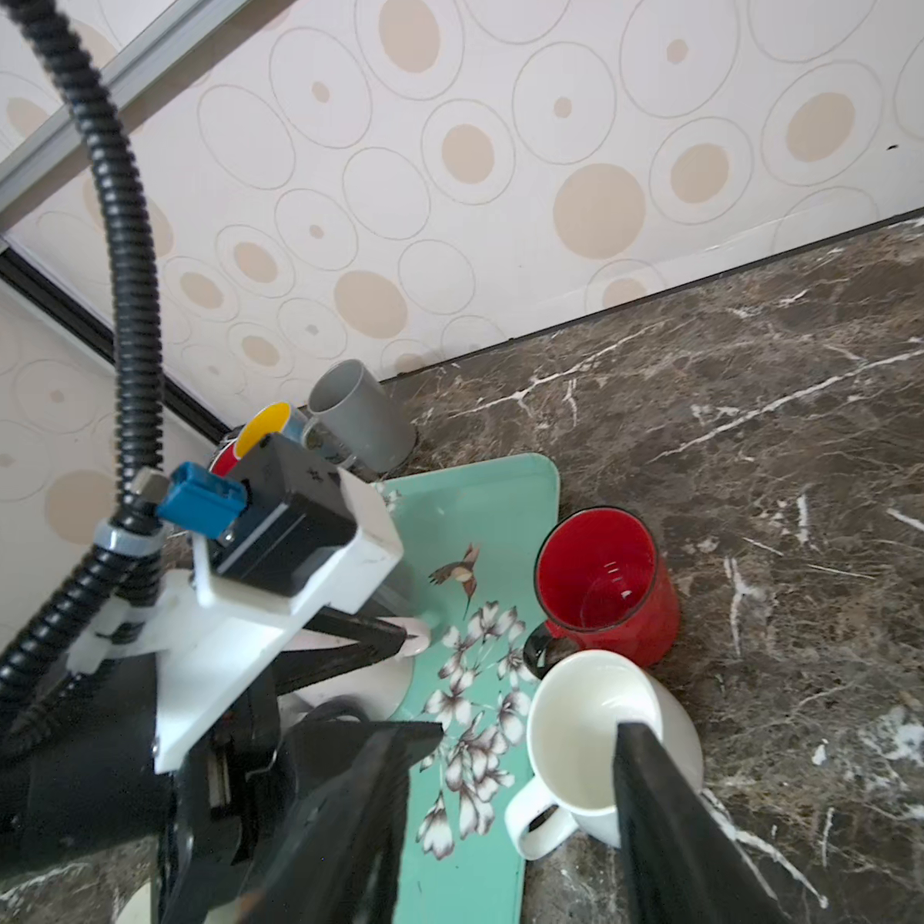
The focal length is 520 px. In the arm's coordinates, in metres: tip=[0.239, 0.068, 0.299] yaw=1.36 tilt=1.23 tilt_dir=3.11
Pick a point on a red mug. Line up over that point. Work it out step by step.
Red mug: at (607, 594)
Going straight down, the gripper lands at: (739, 890)
Error right in the image ≈ -0.054 m
Error up in the image ≈ 0.179 m
Image right, in the arm's axes = (cos(yaw), sin(yaw)) = (cos(1.36), sin(1.36)) = (0.209, 0.978)
Image up, in the arm's axes = (-sin(yaw), cos(yaw)) = (-0.978, 0.209)
Move = error right · image right + error up · image up = -0.054 · (0.209, 0.978) + 0.179 · (-0.978, 0.209) = (-0.186, -0.015) m
Target = tip + move = (0.239, 0.068) + (-0.186, -0.015) = (0.053, 0.053) m
Length of the move = √((-0.186)² + (-0.015)²) = 0.187 m
Lined up before moving (within 0.02 m)? 0.187 ≥ 0.02, so no
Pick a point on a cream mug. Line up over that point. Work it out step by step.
Cream mug: at (597, 691)
Going straight down, the gripper lands at: (739, 890)
Error right in the image ≈ -0.049 m
Error up in the image ≈ 0.085 m
Image right, in the arm's axes = (cos(yaw), sin(yaw)) = (cos(1.36), sin(1.36)) = (0.209, 0.978)
Image up, in the arm's axes = (-sin(yaw), cos(yaw)) = (-0.978, 0.209)
Move = error right · image right + error up · image up = -0.049 · (0.209, 0.978) + 0.085 · (-0.978, 0.209) = (-0.093, -0.030) m
Target = tip + move = (0.239, 0.068) + (-0.093, -0.030) = (0.146, 0.038) m
Length of the move = √((-0.093)² + (-0.030)²) = 0.098 m
Lined up before moving (within 0.02 m)? 0.098 ≥ 0.02, so no
